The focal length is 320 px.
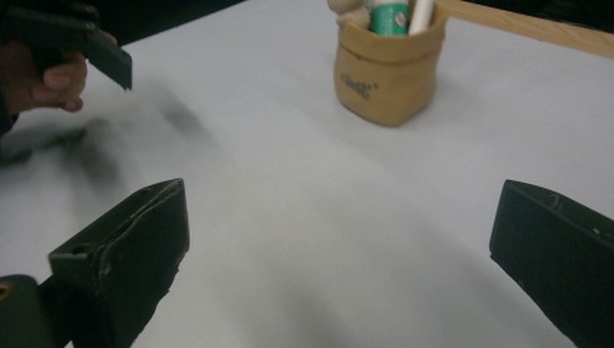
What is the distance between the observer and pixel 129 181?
0.25 meters

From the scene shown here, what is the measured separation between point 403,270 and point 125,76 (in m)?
0.22

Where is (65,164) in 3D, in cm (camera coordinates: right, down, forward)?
(-21.4, -0.8, 27.7)

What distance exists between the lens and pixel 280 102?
301 millimetres

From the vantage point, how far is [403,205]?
0.20 m

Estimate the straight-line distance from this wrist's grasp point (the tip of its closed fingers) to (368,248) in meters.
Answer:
0.09

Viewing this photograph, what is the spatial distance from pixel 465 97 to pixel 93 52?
291 millimetres

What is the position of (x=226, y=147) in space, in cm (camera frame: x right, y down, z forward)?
(-6.7, -2.2, 26.6)

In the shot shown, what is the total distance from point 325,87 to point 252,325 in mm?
223

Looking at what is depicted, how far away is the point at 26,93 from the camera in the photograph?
234 millimetres

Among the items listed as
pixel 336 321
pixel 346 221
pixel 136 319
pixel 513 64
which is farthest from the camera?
pixel 513 64

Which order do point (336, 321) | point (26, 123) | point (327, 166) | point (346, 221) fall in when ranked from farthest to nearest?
point (26, 123), point (327, 166), point (346, 221), point (336, 321)

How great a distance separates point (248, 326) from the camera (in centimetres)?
16.5

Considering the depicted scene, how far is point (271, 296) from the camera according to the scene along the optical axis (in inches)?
6.88

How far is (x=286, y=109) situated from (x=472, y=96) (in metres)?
0.17

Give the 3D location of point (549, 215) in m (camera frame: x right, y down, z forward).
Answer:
(0.055, 0.009, 0.070)

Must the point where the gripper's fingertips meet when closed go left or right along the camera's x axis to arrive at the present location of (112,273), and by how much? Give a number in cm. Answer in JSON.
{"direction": "left", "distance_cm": 4.5}

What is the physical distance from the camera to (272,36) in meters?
0.41

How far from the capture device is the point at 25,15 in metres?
0.20

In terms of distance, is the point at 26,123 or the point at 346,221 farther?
the point at 26,123

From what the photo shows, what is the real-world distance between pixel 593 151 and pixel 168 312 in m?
0.29

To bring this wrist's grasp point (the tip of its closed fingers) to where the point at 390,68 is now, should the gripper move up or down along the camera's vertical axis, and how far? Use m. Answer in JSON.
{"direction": "up", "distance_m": 0.079}

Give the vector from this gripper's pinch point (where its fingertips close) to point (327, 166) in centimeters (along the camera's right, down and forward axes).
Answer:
(0.7, -1.2, 12.4)

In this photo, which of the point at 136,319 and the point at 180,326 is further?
the point at 180,326

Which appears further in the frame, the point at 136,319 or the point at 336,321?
the point at 336,321

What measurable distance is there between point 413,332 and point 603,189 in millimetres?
154

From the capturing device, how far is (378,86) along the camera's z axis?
0.23m
